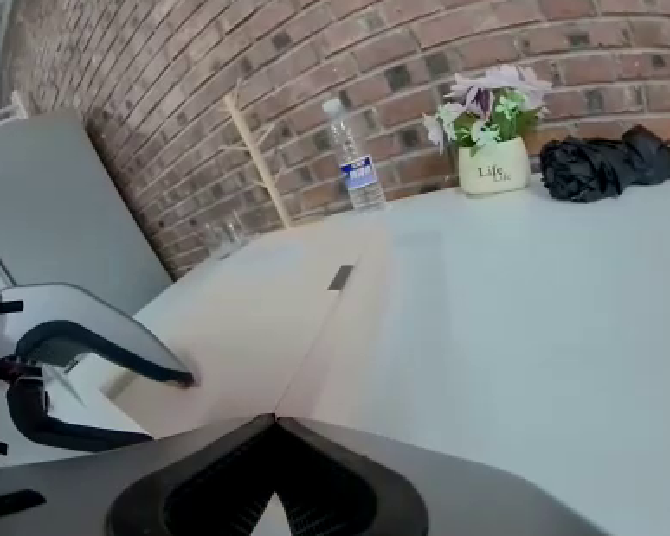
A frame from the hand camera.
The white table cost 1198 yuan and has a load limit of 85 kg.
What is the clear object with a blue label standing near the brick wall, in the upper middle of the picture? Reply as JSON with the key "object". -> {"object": "plastic water bottle"}
Let me know the depth of the flowerpot at (492,154). Use mm. -> 387
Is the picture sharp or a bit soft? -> A bit soft
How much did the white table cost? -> 1198 yuan
How much deeper does the surface at (45,260) sit in the image than the surface at (438,351) in mm? -> 299
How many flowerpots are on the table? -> There is one flowerpot on the table.
